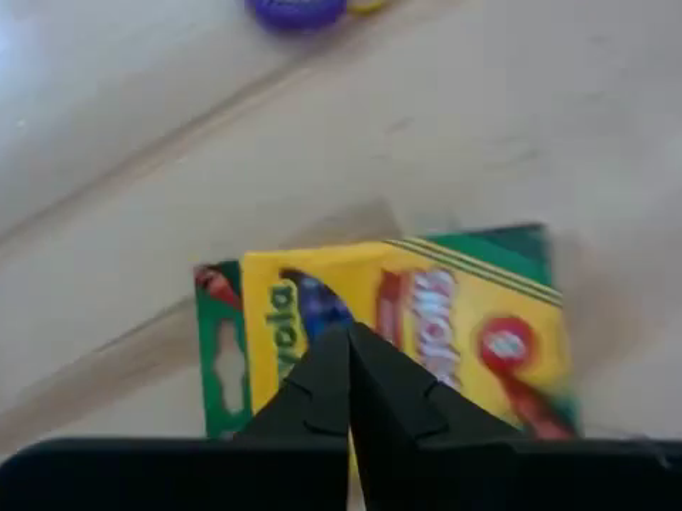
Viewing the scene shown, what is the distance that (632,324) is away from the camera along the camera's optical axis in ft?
0.508

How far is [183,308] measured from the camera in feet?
0.517

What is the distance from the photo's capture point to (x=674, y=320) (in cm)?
15.5

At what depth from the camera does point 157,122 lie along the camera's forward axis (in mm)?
167

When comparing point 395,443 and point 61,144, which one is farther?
point 61,144

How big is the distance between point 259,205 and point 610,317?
4.82 inches

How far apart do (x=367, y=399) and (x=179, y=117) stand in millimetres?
132

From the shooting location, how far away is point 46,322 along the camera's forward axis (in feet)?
0.517

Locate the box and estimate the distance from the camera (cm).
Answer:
(417, 320), 14.2 cm

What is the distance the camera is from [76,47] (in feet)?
0.562

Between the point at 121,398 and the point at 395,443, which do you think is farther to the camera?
the point at 121,398

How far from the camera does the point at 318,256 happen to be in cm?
14.7

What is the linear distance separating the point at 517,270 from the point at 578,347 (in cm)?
3.5

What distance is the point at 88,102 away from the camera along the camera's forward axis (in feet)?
0.552

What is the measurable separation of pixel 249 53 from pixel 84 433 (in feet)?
0.490

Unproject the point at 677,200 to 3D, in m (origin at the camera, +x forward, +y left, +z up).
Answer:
(0.160, -0.110, 0.018)

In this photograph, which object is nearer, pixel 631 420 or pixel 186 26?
pixel 631 420

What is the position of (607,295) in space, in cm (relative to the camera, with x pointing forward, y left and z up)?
(15.6, -8.6, -1.3)
